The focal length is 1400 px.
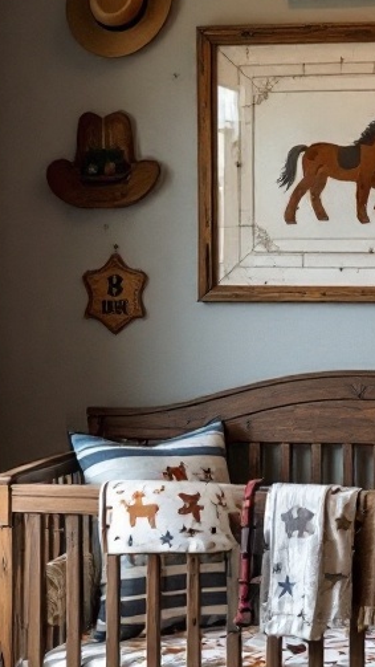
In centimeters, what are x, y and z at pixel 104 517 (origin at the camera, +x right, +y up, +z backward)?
(-16, -35, -267)

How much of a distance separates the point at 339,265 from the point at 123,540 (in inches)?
45.2

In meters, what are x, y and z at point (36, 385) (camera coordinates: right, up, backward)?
(-0.40, -0.14, -3.69)

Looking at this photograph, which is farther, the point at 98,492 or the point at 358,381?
the point at 358,381

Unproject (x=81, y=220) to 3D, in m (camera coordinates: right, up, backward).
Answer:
(-0.27, 0.29, -3.68)

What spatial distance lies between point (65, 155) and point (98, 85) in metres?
0.20

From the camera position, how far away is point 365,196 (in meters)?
3.49

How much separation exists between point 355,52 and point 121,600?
59.1 inches

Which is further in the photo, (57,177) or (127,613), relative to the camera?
(57,177)

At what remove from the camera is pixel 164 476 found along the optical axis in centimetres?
323

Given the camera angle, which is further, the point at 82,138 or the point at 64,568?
the point at 82,138

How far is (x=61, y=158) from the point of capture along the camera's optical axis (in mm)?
3681

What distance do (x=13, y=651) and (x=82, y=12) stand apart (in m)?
1.69

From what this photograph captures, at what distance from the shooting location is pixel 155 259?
3.63m

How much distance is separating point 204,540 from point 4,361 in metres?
1.28

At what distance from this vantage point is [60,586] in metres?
3.01

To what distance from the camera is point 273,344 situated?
11.7 feet

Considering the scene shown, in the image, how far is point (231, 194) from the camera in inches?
141

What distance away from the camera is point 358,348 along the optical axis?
11.5 ft

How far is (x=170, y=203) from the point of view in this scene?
11.9ft

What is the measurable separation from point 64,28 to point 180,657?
1715mm
